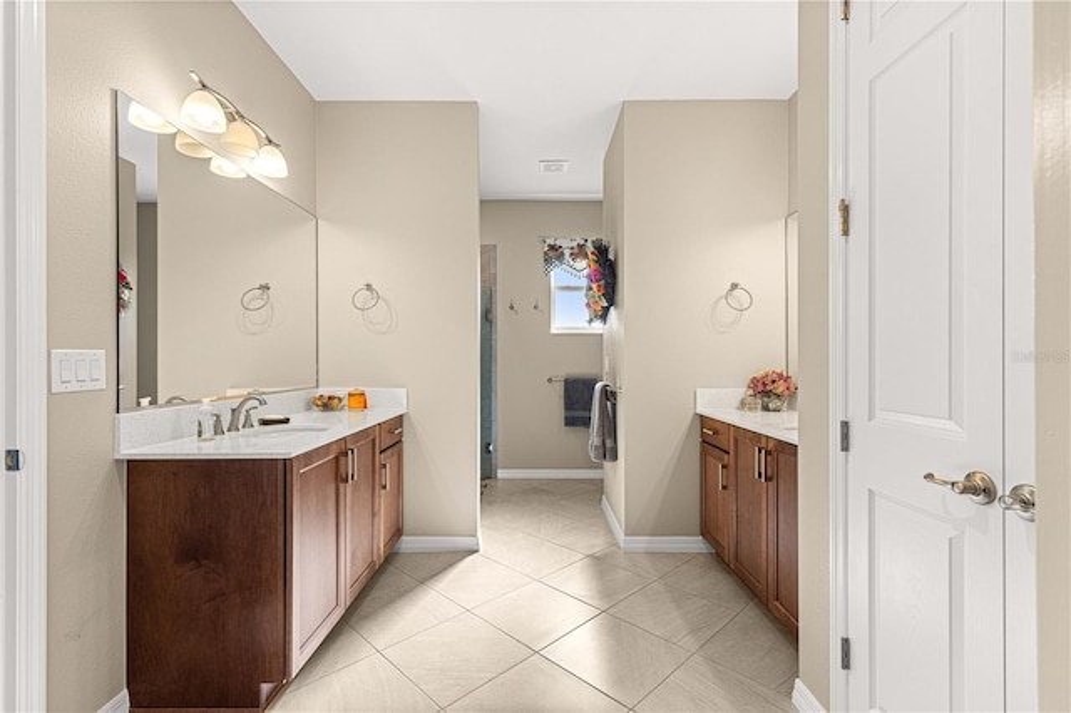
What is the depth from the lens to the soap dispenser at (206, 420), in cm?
214.2
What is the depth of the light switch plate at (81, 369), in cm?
160.4
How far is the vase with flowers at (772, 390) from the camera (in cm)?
315.4
